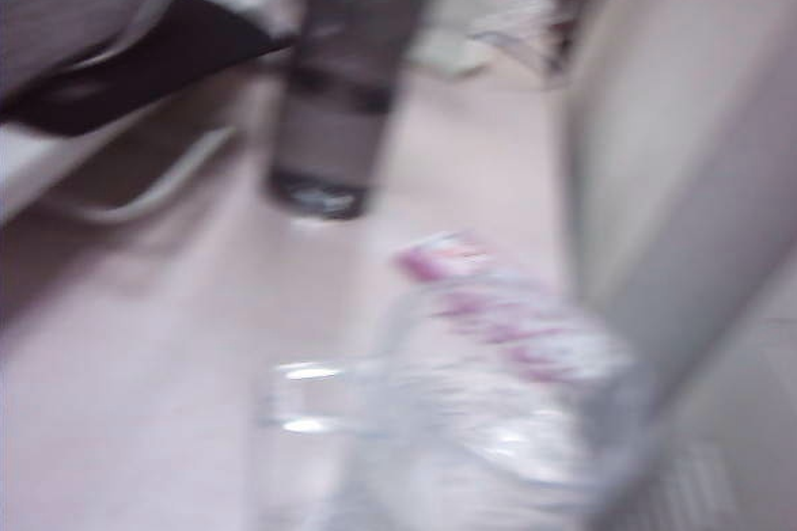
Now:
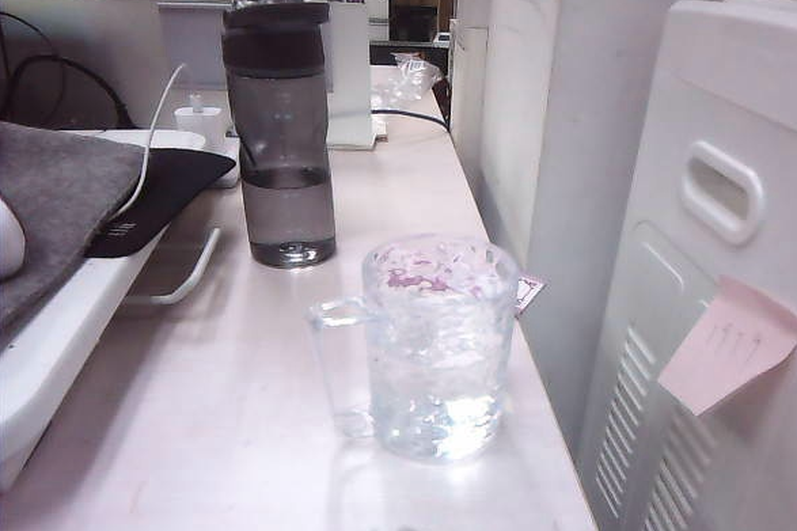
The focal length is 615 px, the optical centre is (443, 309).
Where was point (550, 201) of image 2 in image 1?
[670, 243]
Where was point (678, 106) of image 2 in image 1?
out of view
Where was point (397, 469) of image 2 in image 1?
out of view
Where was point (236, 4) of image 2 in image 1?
out of view
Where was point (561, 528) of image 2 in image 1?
out of view
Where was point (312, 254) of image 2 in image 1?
[336, 206]
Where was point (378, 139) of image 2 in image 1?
[471, 69]
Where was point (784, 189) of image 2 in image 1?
out of view
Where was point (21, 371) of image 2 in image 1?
out of view
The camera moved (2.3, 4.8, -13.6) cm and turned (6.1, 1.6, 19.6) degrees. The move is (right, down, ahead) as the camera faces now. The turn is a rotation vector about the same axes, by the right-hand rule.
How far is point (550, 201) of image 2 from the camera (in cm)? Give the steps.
Match in image 1: (670, 243)
Lens distortion: small
Corrected for the turn = (670, 243) rotated by (-6.1, -1.6, -19.6) degrees = (625, 240)
Parallax in x = 625 − 550 = 75 px
Pixels from centre = 625 − 443 = 182 px
Depth = (focal length × move right − pixels from centre × move ahead) ÷ parallax = (615 × 2.3 − 182 × (-13.6)) ÷ 75 = (1414.5 − (-2475.2)) ÷ 75 = 3889.7 ÷ 75 = 51.9 cm
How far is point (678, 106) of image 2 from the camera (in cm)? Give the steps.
Match in image 1: out of view, so can't triangulate
Depth by eye ≈ 40.6 cm
